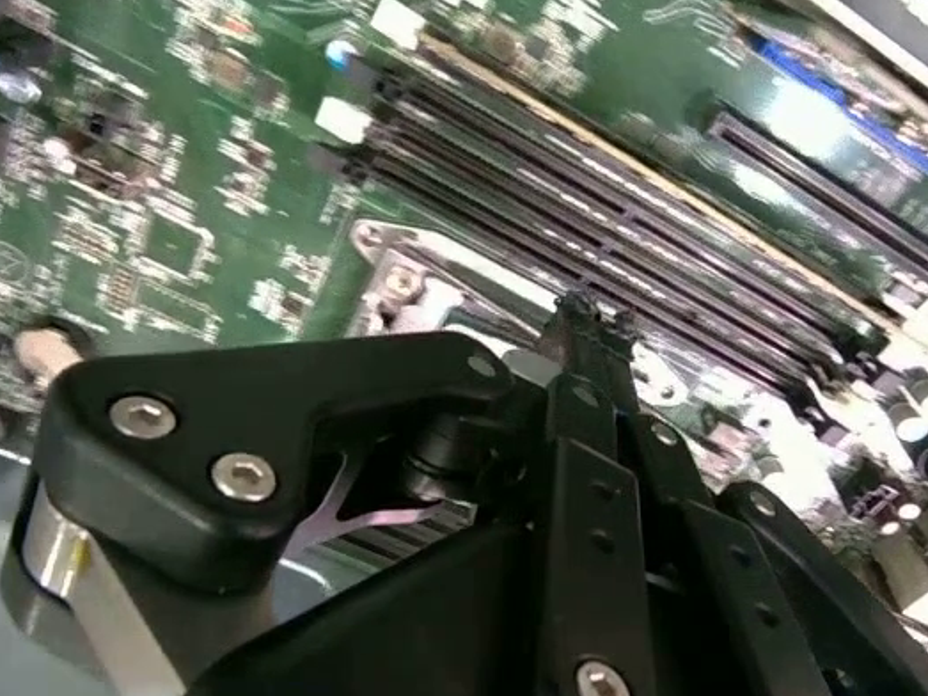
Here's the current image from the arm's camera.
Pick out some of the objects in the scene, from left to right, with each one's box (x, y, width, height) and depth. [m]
black memory slot: [367, 154, 428, 240]; 0.178 m
black memory slot: [392, 123, 433, 245]; 0.173 m
black memory slot: [394, 76, 442, 277]; 0.186 m

